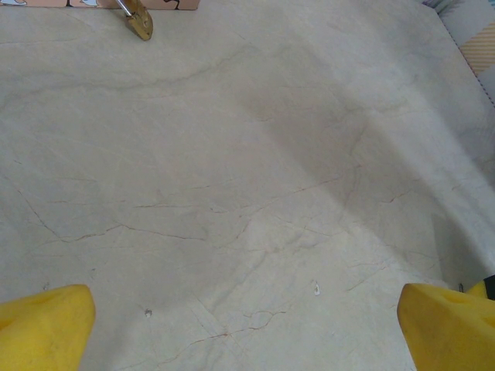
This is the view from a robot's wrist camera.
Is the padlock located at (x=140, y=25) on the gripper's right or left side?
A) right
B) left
B
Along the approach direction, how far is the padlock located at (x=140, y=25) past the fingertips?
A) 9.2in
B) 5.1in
A
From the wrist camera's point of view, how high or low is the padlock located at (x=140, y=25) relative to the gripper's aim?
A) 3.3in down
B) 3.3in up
B
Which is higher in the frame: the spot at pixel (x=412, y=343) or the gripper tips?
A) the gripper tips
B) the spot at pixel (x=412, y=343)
A
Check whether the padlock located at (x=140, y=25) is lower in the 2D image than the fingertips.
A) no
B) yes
A
